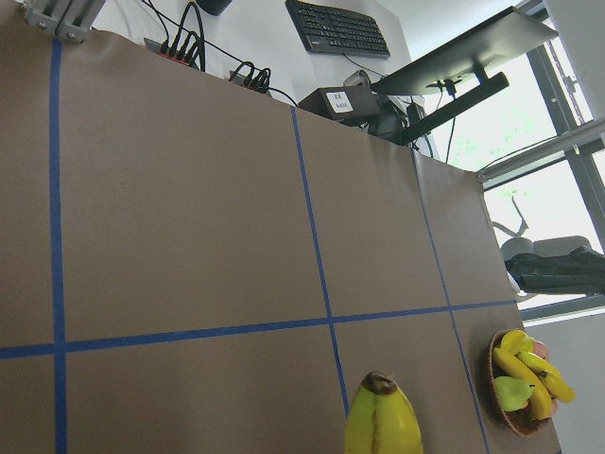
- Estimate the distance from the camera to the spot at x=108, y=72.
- 555 mm.
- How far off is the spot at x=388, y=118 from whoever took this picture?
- 1171 mm.
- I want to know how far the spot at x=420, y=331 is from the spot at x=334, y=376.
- 271 mm.
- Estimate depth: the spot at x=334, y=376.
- 660 mm.
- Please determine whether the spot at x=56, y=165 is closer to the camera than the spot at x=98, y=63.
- Yes.
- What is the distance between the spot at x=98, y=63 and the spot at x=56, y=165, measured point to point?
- 157 mm.
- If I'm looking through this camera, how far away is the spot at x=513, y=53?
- 1049 mm.
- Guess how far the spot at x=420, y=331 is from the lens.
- 859 mm.
